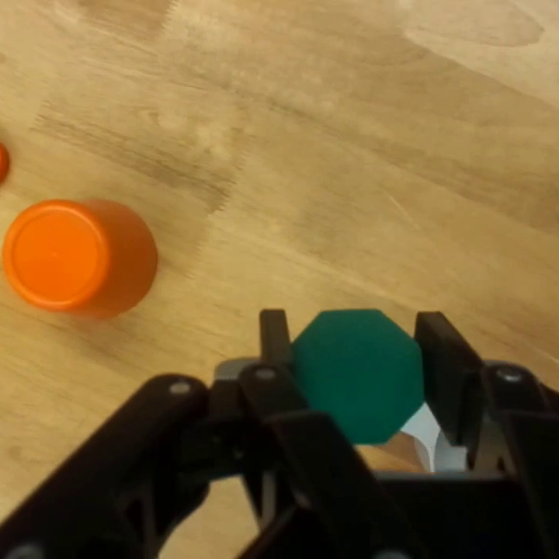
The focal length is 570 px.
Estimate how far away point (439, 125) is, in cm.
36.9
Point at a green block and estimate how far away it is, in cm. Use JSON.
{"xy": [357, 377], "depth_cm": 15.7}
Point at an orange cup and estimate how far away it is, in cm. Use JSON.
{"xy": [57, 256], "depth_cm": 28.7}
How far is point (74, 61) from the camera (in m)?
0.37
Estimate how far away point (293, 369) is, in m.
0.13
